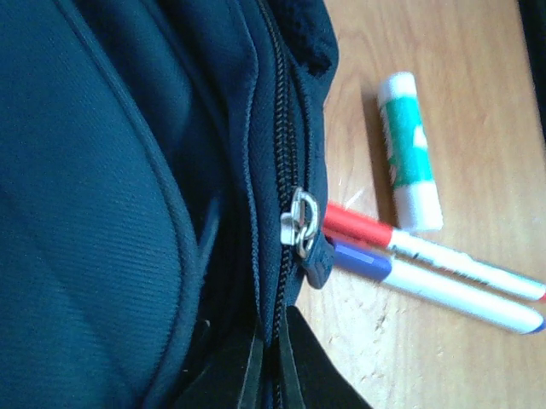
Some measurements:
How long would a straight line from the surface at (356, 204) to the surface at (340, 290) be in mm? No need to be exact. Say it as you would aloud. Forty-four millimetres
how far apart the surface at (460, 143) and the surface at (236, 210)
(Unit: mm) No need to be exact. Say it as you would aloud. One hundred sixty-eight millimetres
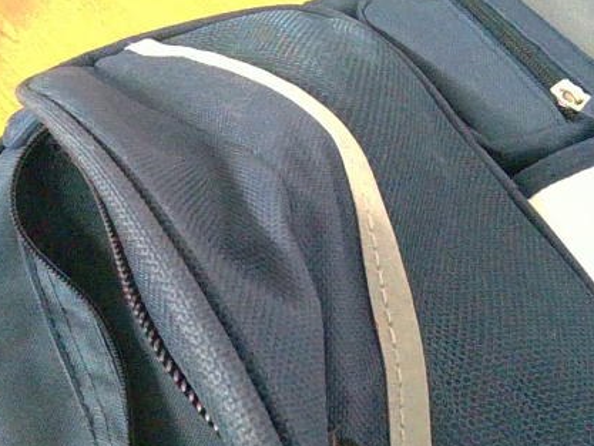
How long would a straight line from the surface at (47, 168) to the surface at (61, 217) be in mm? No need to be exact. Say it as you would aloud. Eighteen millimetres
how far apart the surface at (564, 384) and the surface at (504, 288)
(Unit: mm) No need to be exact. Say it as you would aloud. Thirty-two millimetres
